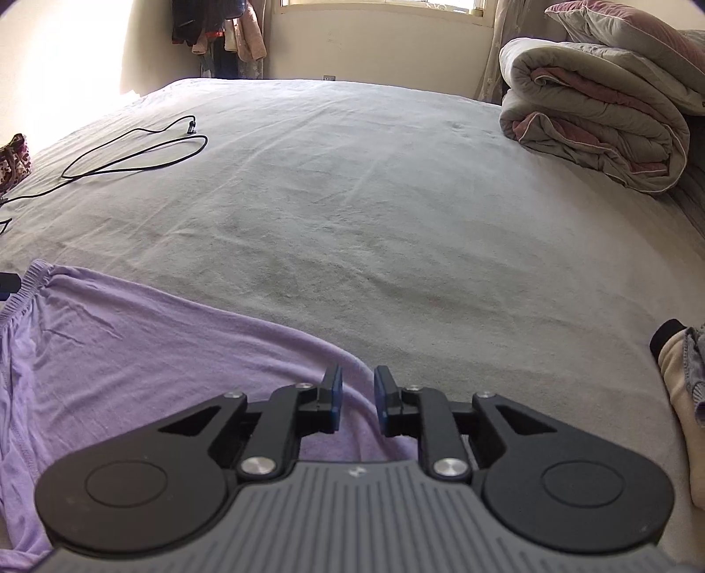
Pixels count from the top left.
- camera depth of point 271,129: 22 inches
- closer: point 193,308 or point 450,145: point 193,308
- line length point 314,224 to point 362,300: 4 inches
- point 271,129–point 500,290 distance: 20 inches
